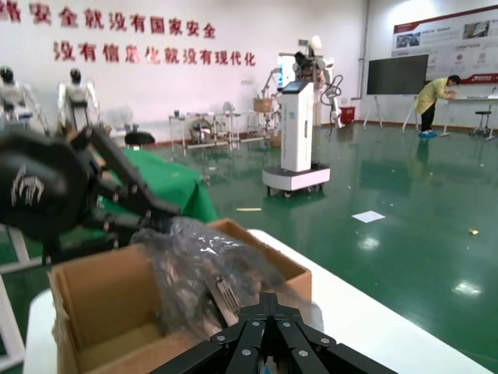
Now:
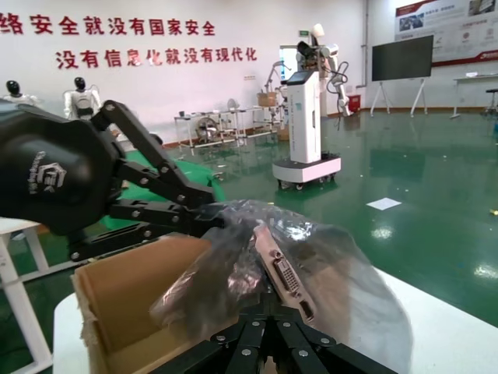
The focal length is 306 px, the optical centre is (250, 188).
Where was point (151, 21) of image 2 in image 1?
[152, 19]
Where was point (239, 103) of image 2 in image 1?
[234, 106]
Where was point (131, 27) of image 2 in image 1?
[132, 23]
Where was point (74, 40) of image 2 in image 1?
[73, 32]
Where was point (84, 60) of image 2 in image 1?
[82, 52]
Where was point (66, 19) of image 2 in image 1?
[66, 10]
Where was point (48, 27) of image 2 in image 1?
[47, 17]
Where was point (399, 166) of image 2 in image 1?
[387, 180]
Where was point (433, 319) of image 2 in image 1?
[393, 334]
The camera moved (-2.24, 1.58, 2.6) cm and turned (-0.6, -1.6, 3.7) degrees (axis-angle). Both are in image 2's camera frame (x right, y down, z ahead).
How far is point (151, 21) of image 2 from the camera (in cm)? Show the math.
Same point in image 1: (152, 19)
Lens distortion: small
Without the rotation = (152, 19) rotated by (0.6, 1.6, -3.7) degrees = (150, 23)
Shift in y = 23 - 21 = 2 px, too small to triangulate
Depth by eye ~ 492.8 cm
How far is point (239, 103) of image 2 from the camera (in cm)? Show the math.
Same point in image 1: (234, 106)
Lens distortion: small
Without the rotation = (234, 106) rotated by (0.6, 1.6, -3.7) degrees = (237, 104)
Shift in x = 237 - 239 = -2 px, too small to triangulate
Depth by eye ~ 598.0 cm
